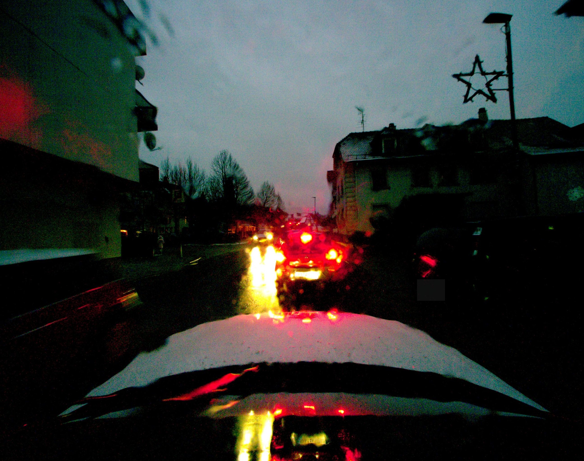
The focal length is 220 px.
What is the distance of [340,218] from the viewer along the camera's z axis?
22728 mm

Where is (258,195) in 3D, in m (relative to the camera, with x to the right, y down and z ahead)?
(-8.61, -7.61, 49.58)

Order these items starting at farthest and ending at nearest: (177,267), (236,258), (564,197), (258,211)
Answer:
(258,211)
(564,197)
(236,258)
(177,267)

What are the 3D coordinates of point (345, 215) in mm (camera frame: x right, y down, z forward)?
(4187, -1101, 18478)

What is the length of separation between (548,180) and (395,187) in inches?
372

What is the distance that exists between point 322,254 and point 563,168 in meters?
20.0

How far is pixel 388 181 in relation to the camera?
1683 cm

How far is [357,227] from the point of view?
16994 mm

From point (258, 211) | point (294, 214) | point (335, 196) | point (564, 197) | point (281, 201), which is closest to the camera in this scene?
point (564, 197)

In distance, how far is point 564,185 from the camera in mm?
14493

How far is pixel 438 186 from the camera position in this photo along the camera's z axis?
1655cm

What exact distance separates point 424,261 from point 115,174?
34.8ft

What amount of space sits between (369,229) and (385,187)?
3390mm

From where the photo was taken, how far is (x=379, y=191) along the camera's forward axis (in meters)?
16.9

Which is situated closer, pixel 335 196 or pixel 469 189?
pixel 469 189

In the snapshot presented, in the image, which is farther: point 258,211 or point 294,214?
point 294,214

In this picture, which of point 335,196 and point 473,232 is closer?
point 473,232

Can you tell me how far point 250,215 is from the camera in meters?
30.8

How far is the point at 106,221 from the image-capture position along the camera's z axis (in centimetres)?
878

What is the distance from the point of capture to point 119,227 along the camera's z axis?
9409 millimetres

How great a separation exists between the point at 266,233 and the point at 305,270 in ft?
58.2

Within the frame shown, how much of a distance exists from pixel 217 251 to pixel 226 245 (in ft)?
18.0

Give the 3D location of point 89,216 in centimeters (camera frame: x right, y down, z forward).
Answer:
(-761, -46, 805)
